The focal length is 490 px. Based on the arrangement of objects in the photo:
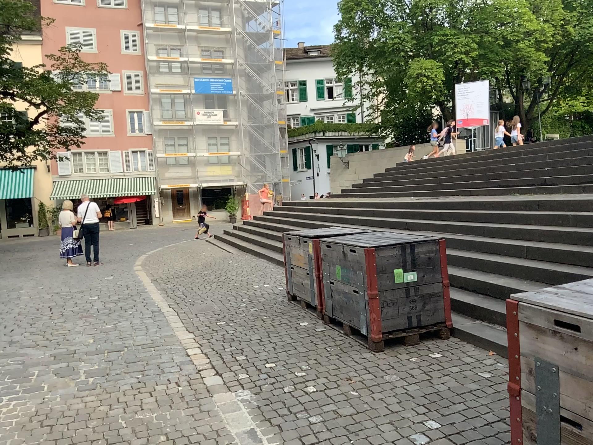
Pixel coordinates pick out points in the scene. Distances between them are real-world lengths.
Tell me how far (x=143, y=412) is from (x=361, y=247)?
2.24 metres

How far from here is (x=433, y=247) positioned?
4.52 meters

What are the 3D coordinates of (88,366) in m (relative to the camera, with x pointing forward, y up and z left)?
(4.41, -1.28, 1.82)

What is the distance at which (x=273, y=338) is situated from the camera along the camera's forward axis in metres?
4.95

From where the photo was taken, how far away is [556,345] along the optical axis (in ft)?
6.51

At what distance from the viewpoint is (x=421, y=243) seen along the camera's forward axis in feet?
14.8

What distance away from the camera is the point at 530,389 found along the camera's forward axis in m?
2.20

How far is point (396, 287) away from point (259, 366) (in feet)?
4.55

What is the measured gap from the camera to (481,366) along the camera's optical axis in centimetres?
381

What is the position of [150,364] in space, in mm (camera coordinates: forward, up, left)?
(4434, -1267, 1266)

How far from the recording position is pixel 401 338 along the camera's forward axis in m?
4.52

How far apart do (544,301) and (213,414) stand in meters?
2.25

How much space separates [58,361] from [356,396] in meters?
2.84

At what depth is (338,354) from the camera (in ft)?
14.3

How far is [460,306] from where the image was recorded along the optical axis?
195 inches

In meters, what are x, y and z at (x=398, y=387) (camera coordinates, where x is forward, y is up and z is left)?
(3.56, -1.19, -0.77)
